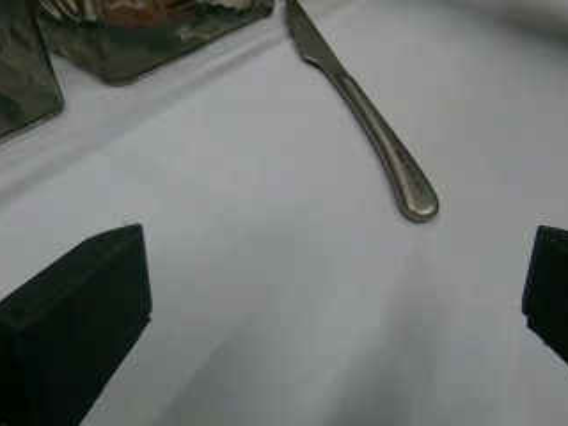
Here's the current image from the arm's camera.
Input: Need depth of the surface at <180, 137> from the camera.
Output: approx. 0.190 metres
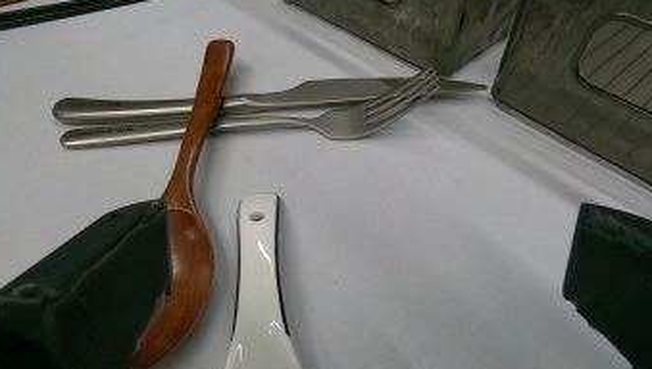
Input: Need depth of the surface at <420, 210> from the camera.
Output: approx. 0.176 metres
